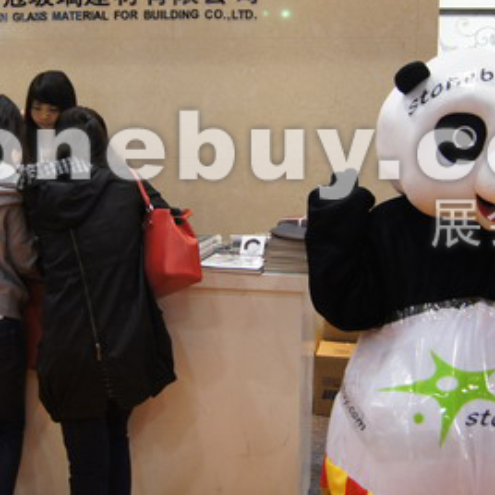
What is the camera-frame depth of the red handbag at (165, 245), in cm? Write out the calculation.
Edge pixels: (145, 182), (156, 296)
Physical size across the view ≈ 35.1 cm
Apparent size = √((156 - 145)² + (296 - 182)²) = 115 px
Focal length ≈ 830 px
Distance from the camera = focal length × physical size / apparent size = 830 × 35.1 / 115 = 253.3 cm
